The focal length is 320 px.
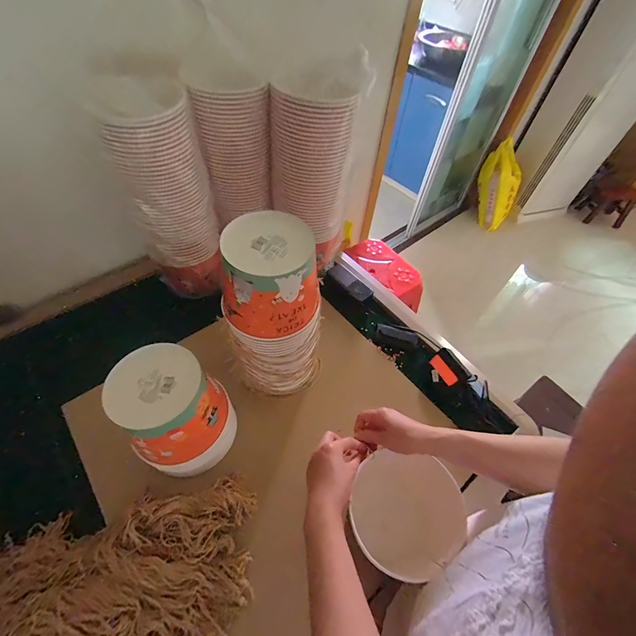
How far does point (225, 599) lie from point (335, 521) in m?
0.23

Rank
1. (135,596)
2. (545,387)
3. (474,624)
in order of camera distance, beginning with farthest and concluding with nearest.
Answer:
(545,387), (135,596), (474,624)

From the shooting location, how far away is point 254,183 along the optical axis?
0.69 m

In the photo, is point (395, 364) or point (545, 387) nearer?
point (395, 364)

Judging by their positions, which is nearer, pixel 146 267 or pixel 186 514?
pixel 186 514

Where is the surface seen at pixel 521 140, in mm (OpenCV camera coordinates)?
(1249, -1087, 1955)

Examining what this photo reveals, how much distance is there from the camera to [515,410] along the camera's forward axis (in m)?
0.68

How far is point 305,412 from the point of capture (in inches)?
27.34

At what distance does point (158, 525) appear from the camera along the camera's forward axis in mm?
480

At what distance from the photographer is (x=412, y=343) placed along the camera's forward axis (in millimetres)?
747

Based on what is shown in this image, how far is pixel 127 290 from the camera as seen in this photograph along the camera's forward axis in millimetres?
816

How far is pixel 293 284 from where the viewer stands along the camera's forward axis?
430 mm

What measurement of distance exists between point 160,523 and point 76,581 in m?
0.12

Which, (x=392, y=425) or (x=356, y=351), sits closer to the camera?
(x=392, y=425)

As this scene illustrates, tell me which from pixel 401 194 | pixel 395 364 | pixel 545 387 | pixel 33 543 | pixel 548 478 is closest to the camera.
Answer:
pixel 548 478

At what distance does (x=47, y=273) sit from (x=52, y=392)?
26.6 cm

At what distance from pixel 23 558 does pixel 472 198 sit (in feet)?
8.31

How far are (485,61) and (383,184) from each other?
986mm

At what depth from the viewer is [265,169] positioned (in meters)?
0.67

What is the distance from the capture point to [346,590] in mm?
358

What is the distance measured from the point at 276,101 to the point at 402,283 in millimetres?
714

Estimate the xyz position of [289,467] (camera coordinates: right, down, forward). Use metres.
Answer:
(-0.055, 0.293, 0.627)

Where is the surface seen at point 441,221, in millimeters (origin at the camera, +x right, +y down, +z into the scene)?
(925, -720, 2383)
